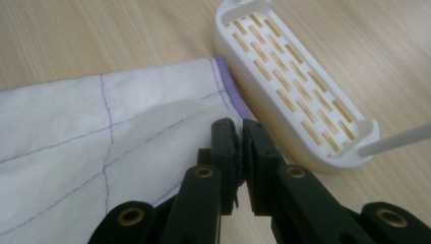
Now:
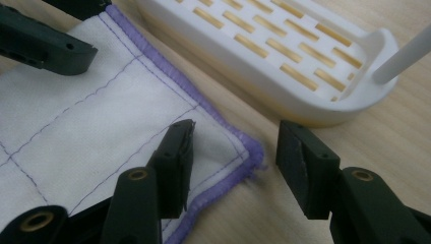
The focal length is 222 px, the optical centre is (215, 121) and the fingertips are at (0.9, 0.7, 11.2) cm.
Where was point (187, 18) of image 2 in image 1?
[249, 67]
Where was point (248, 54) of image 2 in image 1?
[283, 106]
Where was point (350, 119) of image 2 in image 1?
[336, 172]
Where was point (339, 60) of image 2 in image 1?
[340, 130]
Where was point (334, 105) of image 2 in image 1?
[329, 160]
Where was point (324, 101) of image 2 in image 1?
[323, 155]
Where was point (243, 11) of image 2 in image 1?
[287, 74]
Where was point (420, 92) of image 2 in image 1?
[386, 169]
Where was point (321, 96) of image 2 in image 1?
[322, 151]
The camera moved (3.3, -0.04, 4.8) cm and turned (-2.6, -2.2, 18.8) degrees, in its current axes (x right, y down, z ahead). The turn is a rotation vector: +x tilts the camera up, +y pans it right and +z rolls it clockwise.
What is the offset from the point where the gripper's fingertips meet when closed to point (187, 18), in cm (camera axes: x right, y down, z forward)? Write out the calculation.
Same point in image 1: (249, 67)
Lens distortion: small
Without the rotation = (249, 67) rotated by (2.6, 2.2, -18.8) degrees = (237, 46)
Disparity in x = 237 − 187 = 50 px
Pixels from centre = 237 − 215 = 22 px
Depth = (focal length × move right − pixels from centre × move ahead) / disparity = (222 × 3.3 − 22 × 4.8) / 50 = (732.6 − 105.6) / 50 = 627 / 50 = 12.5 cm
Right of the camera = (x − centre x) × depth / focal length = (187 − 215) × 12.5 / 222 = -1.6 cm
Down from the camera = (y − centre y) × depth / focal length = (18 − 121) × 12.5 / 222 = -5.8 cm
Offset = (right, down, depth) − fingertips = (-1.6, -5.8, 12.5) − (0.9, 0.7, 11.2) = (-2.5, -6.5, 1.3) cm
Between the fingers? no
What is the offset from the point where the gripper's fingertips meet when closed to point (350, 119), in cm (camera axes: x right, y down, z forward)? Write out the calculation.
Same point in image 1: (336, 172)
Lens distortion: small
Without the rotation = (336, 172) rotated by (2.6, 2.2, -18.8) degrees = (355, 119)
Disparity in x = 355 − 350 = 5 px, too small to triangulate
Estimated depth ≈ 11.2 cm
Right of the camera = (x − centre x) × depth / focal length = (350 − 215) × 11.2 / 222 = 6.8 cm
Down from the camera = (y − centre y) × depth / focal length = (119 − 121) × 11.2 / 222 = -0.1 cm
Offset = (right, down, depth) − fingertips = (6.8, -0.1, 11.2) − (0.9, 0.7, 11.2) = (5.9, -0.8, 0.0) cm
Between the fingers? no
